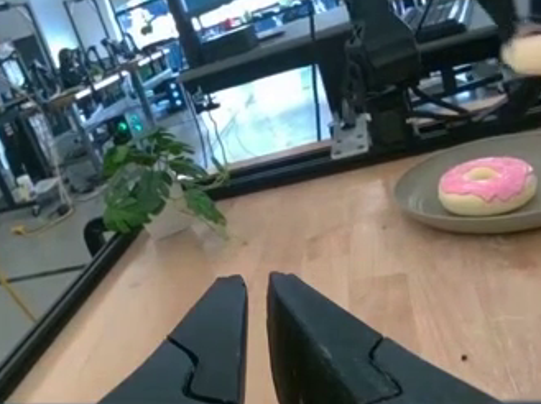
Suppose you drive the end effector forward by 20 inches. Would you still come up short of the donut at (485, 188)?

No

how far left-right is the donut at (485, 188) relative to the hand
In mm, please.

231 to the right

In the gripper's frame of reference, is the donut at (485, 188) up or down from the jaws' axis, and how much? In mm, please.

93 down

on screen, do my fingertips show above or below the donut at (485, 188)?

Below

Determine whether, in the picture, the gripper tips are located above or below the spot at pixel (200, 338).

Above

